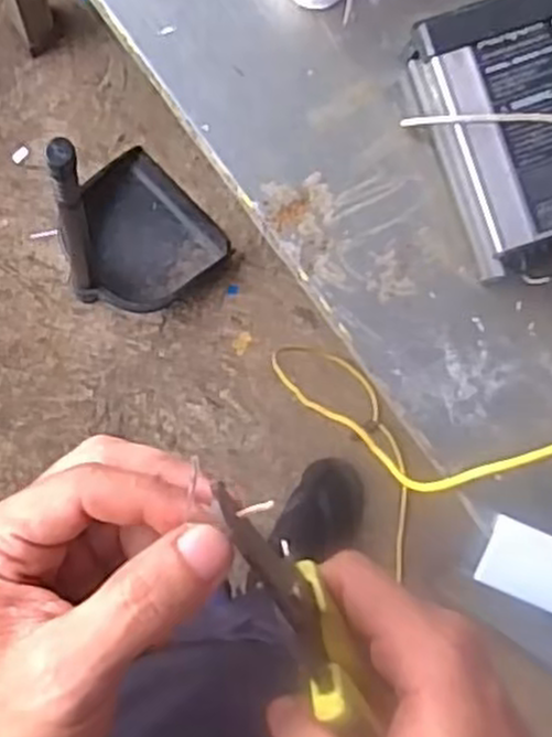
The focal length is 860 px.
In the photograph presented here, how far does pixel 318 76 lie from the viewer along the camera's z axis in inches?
24.54

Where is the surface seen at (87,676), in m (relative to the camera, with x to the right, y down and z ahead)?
(-0.052, 0.085, 0.231)

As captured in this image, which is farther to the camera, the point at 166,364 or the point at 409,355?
the point at 166,364

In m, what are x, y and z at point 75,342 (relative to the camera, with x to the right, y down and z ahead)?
(-0.322, -0.042, 1.338)

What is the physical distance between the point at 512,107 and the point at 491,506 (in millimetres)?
276

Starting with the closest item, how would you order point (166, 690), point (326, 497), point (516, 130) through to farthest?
1. point (166, 690)
2. point (516, 130)
3. point (326, 497)

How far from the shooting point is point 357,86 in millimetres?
632

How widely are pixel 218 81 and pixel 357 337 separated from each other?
21.0 centimetres

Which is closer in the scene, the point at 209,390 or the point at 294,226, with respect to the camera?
the point at 294,226

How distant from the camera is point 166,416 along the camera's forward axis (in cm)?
135.7

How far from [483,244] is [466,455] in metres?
0.15

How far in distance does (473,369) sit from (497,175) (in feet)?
0.44

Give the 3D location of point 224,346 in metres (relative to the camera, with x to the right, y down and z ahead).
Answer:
(-0.086, -0.034, 1.366)

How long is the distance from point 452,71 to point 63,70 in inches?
35.95

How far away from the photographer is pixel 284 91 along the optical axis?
0.62m

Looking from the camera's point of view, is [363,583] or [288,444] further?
[288,444]

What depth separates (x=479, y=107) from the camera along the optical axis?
595 millimetres

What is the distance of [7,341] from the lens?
1.33m

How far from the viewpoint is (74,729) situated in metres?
0.24

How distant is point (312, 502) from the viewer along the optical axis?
53.31 inches

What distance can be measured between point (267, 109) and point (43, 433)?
866 millimetres

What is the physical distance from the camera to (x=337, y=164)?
0.63 metres

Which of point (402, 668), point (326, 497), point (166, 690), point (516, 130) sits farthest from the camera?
point (326, 497)
